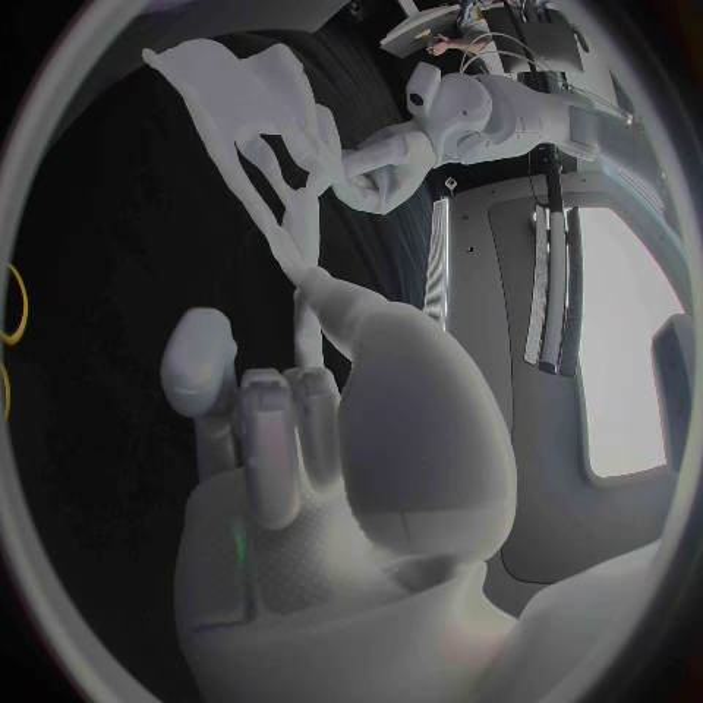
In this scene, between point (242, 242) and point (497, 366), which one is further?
point (497, 366)

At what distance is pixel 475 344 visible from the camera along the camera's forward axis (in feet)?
4.524

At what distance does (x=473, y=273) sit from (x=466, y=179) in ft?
4.156

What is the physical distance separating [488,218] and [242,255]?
2.372 m

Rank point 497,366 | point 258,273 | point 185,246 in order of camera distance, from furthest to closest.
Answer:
1. point 497,366
2. point 258,273
3. point 185,246

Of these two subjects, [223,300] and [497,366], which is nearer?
[223,300]

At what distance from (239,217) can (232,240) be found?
0.232 feet

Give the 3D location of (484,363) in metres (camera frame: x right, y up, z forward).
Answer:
(1.046, -0.080, 1.281)

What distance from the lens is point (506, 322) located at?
4.093 ft

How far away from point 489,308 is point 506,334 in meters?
0.245

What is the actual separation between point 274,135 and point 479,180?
102.27 inches

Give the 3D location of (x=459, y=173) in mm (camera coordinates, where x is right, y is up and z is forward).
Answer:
(1446, 1816, 1890)

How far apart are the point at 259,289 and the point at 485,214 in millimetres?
2399

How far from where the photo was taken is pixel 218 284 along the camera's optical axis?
18.87 inches

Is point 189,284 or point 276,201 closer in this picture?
point 189,284

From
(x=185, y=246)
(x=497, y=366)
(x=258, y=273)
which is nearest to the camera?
(x=185, y=246)

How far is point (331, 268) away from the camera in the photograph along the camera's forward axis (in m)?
0.932

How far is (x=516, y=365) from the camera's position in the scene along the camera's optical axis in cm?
110.2

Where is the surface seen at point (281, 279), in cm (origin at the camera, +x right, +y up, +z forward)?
(-22.3, 20.0, 64.9)

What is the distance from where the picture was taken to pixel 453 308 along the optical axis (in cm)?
163.0

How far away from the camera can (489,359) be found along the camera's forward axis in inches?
49.61

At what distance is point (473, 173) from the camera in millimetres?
1803

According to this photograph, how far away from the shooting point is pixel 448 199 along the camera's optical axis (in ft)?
7.022
